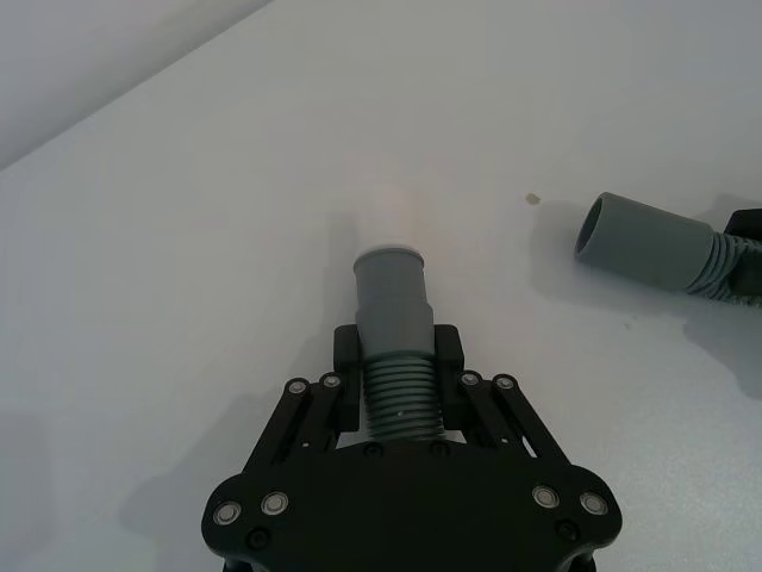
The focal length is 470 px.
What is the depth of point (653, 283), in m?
0.185
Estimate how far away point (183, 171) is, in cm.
18.2
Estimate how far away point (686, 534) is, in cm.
15.7
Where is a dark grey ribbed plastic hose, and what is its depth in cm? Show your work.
Location: (714, 266)
Opposite edges: (663, 290), (686, 217)
Size in the image = √((686 - 663)² + (290 - 217)²) = 77 px
Physical size ≈ 2.9 cm
Depth = focal length · physical size / size in the image = 470 · 2.9 / 77 = 17.7 cm
